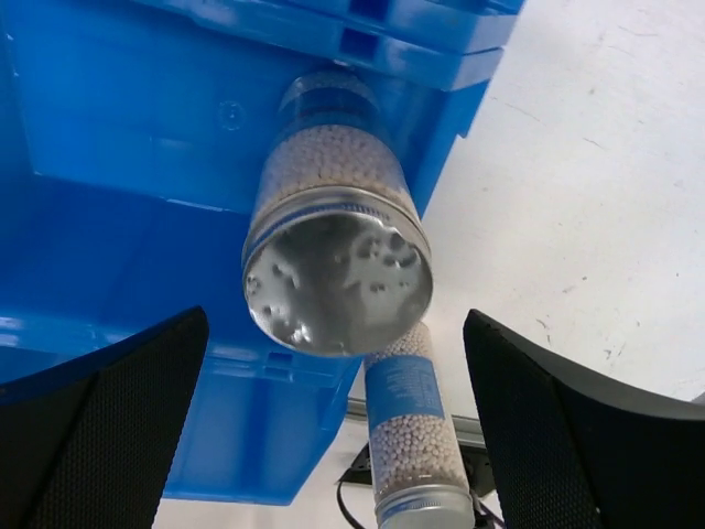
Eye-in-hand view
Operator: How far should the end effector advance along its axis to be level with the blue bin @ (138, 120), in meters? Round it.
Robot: Approximately 0.13 m.
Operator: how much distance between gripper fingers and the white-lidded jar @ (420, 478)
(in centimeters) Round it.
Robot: Approximately 14 cm.
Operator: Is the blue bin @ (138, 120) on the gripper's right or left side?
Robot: Left.
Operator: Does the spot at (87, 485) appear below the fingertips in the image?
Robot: Yes.
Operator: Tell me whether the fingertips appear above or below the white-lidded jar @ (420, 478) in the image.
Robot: Above.
